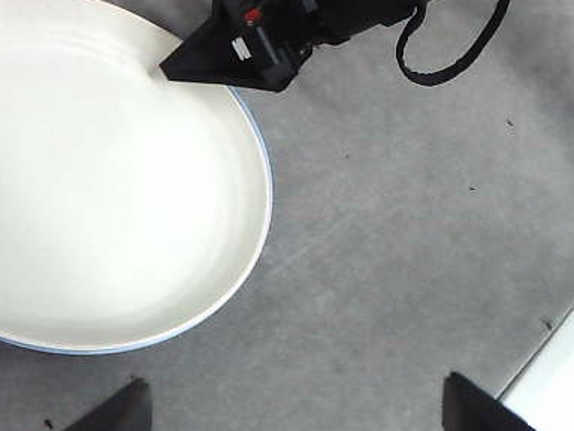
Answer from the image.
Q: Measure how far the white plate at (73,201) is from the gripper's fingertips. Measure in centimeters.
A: 26.5
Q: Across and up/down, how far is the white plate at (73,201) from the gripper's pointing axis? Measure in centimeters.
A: left: 11.9, down: 3.8
